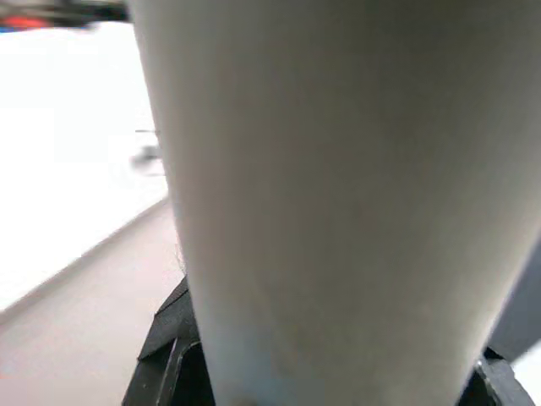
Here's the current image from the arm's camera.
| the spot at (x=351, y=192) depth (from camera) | 4.2 cm |
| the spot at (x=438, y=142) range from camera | 4.0 cm |
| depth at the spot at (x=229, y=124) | 4.4 cm |
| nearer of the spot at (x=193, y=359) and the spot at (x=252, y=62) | the spot at (x=252, y=62) |
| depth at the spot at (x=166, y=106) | 4.9 cm |
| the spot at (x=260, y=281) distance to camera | 5.3 cm |
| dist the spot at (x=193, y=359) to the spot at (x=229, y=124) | 4.4 cm |
